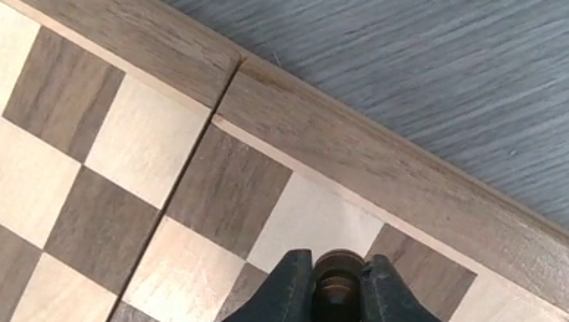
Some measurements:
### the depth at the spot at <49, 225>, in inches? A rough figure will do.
8 inches

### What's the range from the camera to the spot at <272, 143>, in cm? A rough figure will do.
18 centimetres

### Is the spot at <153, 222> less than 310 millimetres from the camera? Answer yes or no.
Yes

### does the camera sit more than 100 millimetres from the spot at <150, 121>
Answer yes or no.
Yes

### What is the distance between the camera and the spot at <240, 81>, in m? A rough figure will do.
0.18 metres

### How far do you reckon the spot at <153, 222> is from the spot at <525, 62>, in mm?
122 millimetres

